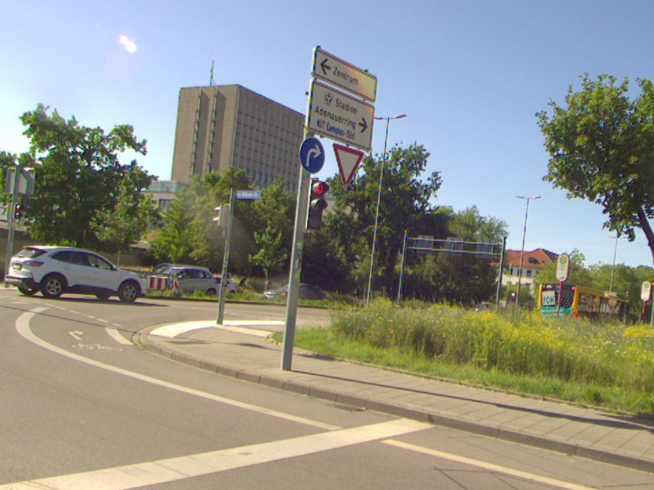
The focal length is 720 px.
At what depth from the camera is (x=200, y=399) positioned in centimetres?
923

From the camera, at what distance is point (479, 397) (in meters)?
11.3

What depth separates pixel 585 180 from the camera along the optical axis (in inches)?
1026

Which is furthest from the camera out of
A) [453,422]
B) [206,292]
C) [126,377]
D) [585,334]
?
[206,292]

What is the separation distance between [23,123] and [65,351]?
164ft

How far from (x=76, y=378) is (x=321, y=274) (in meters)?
69.6

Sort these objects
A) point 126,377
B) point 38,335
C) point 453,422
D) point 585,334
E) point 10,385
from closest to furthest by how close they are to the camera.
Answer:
point 10,385 < point 453,422 < point 126,377 < point 38,335 < point 585,334

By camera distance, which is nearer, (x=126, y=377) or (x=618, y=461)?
(x=618, y=461)

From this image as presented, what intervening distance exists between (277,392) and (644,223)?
2014cm

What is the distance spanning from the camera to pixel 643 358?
13299 mm

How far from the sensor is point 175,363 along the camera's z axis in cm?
1274

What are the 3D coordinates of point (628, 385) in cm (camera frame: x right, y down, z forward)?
(542, 242, 1245)

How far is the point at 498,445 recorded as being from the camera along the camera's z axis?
27.7ft

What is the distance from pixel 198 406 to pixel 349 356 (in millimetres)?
5877

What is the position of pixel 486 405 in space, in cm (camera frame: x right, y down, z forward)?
(243, 234, 1062)

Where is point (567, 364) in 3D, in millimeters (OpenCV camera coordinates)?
(4528, 2159, 13117)

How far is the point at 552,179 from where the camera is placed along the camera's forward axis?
26.5 metres

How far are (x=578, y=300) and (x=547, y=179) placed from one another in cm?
1885

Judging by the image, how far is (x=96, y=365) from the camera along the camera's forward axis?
11249 millimetres

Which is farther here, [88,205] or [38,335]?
[88,205]

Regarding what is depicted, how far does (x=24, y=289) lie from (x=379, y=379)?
1476cm

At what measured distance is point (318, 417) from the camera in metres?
8.97

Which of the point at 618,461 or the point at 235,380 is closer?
the point at 618,461
